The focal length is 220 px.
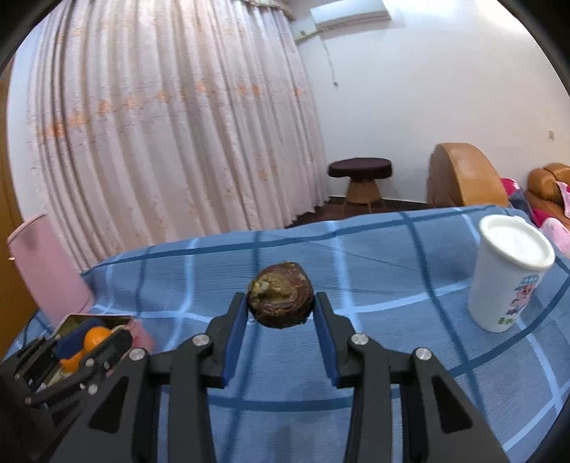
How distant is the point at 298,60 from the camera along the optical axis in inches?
67.03

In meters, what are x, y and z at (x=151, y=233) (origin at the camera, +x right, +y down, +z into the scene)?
(-0.686, -0.057, 1.033)

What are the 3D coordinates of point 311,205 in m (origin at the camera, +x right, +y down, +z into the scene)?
(0.353, -0.406, 2.277)

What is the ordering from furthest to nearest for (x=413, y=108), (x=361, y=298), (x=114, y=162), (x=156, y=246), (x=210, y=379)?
(x=413, y=108)
(x=114, y=162)
(x=156, y=246)
(x=361, y=298)
(x=210, y=379)

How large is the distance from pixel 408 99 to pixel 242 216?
200.0 cm

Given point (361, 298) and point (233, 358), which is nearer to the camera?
point (233, 358)

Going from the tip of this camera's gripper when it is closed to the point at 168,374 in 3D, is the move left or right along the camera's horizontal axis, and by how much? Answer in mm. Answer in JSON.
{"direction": "left", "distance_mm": 41}

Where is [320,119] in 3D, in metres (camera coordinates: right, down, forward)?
(0.472, -1.407, 2.142)

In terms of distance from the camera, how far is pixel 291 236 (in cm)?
29.2

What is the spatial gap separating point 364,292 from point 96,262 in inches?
42.49

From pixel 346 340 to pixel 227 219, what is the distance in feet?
4.639

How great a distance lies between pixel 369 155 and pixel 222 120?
1621mm

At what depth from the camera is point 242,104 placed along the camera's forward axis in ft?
4.444

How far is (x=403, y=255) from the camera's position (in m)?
0.236

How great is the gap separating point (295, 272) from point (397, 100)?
2.400 metres

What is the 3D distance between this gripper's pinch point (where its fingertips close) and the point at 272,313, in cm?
2.0

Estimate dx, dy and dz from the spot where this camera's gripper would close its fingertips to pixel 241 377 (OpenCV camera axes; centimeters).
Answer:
(-3.7, 9.1, 4.8)

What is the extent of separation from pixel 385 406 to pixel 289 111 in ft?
7.147

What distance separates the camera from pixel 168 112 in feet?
3.111

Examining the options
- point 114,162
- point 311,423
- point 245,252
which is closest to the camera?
point 311,423

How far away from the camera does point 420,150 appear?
1760mm

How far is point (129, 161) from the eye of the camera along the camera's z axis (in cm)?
86.3

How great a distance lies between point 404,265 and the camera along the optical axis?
23.2cm

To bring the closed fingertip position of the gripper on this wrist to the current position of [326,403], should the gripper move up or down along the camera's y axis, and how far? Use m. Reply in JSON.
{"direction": "down", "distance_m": 0.092}

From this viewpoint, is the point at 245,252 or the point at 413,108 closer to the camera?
the point at 245,252

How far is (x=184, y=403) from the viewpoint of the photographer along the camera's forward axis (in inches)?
1.80

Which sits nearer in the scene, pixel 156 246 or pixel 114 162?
pixel 156 246
